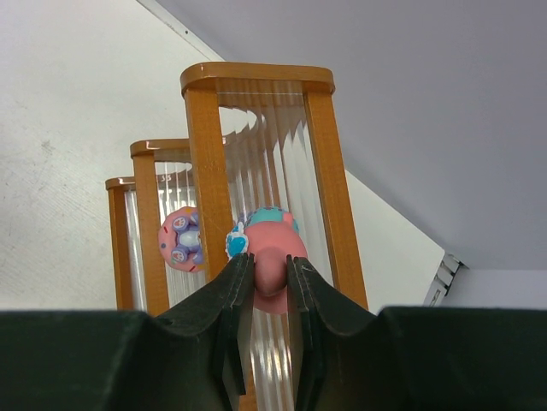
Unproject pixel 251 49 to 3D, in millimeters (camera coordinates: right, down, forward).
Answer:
(-31, -240, 518)

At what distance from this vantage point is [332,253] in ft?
0.756

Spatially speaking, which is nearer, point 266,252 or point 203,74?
point 266,252

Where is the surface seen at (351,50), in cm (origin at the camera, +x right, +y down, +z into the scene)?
(9.8, -18.8, 40.9)

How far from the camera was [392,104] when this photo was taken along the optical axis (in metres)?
0.439

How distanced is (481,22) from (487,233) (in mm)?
351

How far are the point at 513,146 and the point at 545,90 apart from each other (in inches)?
3.22

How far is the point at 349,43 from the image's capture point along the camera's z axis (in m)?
0.402

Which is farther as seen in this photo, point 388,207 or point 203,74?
point 388,207

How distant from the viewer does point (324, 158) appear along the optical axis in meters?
0.239

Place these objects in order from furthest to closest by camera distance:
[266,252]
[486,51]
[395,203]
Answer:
[395,203] → [486,51] → [266,252]

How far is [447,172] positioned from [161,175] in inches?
15.38

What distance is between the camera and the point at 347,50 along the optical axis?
1.358 feet

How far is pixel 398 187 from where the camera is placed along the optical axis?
1.875 ft

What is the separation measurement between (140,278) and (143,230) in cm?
16.3

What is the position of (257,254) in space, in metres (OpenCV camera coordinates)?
(-0.006, 0.021, 0.141)

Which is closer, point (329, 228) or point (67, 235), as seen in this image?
point (329, 228)

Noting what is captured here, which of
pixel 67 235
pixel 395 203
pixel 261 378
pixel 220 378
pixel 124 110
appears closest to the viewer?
pixel 220 378

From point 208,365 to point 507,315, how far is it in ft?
0.176

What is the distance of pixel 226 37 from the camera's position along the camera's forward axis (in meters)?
0.528

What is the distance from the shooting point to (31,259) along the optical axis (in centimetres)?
41.9

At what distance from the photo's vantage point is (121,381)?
0.037 m

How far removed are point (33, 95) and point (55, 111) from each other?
0.034m
